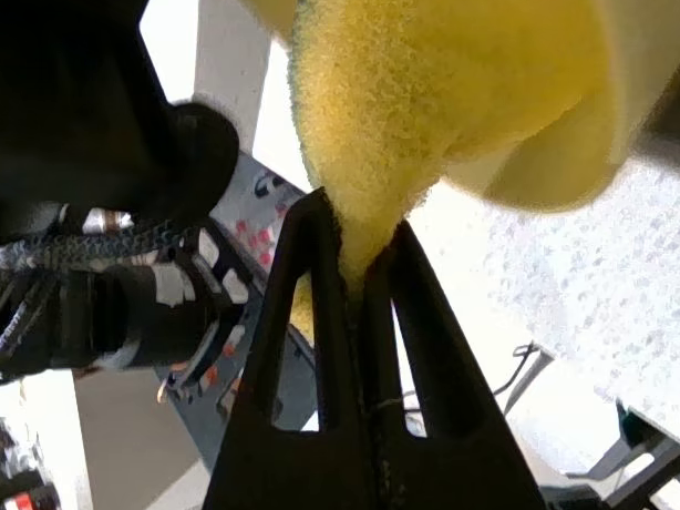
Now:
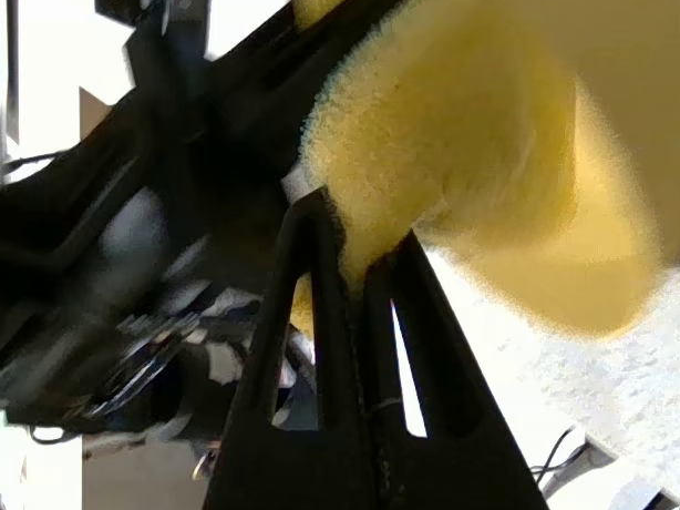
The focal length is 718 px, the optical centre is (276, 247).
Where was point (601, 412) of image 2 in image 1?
[550, 318]
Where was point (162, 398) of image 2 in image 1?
[106, 330]
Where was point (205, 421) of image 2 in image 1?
[156, 346]
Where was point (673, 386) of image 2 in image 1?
[623, 286]
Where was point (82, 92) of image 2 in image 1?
hidden
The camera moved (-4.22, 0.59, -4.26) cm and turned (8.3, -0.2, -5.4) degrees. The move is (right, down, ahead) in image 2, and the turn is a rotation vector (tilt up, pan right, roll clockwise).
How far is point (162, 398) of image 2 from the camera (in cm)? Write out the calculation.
Same point in image 1: (106, 330)
Lens distortion: small
Corrected for the turn = (106, 330) rotated by (-8.3, 0.2, 5.4) degrees = (92, 421)
Disparity in x = 92 − 162 = -70 px
Pixels from centre = 92 − 276 = -184 px
Depth = (focal length × move right − pixels from centre × move ahead) ÷ disparity = (718 × (-4.22) − (-184) × (-4.26)) ÷ (-70) = (-3029.96 − 783.84) ÷ (-70) = -3813.8 ÷ (-70) = 54.5 cm
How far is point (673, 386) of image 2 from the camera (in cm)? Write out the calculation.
Same point in image 1: (623, 286)
Lens distortion: small
Corrected for the turn = (623, 286) rotated by (-8.3, 0.2, 5.4) degrees = (623, 426)
Disparity in x = 623 − 673 = -50 px
Pixels from centre = 623 − 276 = 347 px
Depth = (focal length × move right − pixels from centre × move ahead) ÷ disparity = (718 × (-4.22) − 347 × (-4.26)) ÷ (-50) = (-3029.96 − (-1478.22)) ÷ (-50) = -1551.74 ÷ (-50) = 31.0 cm
